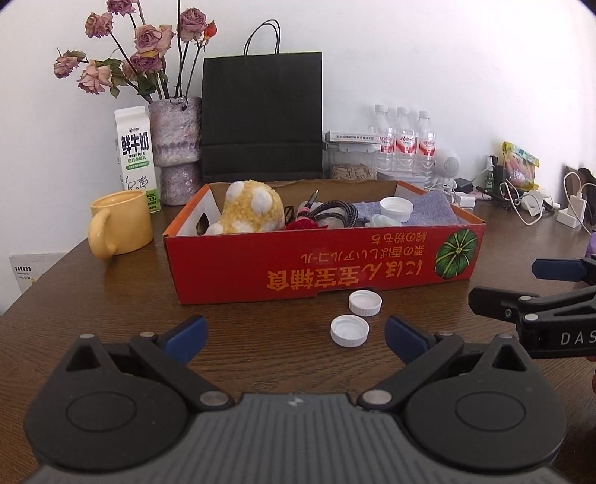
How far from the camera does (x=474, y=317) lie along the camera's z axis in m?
0.224

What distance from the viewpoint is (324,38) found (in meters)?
0.547

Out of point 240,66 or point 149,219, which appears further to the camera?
point 240,66

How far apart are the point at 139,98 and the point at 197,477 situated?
2.580 ft

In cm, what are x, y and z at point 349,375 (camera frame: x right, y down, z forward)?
(3.7, 8.8, 17.7)

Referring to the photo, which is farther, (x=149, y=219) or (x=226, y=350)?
(x=149, y=219)

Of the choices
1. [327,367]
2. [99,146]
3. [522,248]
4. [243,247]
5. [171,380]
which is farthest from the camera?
[99,146]

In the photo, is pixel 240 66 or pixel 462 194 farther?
pixel 462 194

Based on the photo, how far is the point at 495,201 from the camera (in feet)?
2.189

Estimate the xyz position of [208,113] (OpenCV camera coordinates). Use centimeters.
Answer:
(-18.5, -28.4, 51.4)

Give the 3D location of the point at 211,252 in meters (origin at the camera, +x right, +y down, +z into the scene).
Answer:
(-0.072, 0.003, 0.227)

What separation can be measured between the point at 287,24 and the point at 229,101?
10.89 inches

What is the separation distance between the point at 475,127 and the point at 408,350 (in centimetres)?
85.0

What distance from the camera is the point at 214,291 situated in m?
0.246

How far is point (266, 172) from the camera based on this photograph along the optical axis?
573 millimetres

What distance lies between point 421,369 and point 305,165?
1.788ft

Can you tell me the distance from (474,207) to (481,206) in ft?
0.154

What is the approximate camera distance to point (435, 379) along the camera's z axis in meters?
0.070

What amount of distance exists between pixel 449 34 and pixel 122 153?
912 mm

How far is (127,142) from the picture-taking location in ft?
1.496

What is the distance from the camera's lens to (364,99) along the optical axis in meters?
0.621

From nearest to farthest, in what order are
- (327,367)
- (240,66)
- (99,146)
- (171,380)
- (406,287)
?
(171,380)
(327,367)
(406,287)
(240,66)
(99,146)

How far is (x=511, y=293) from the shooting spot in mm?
124
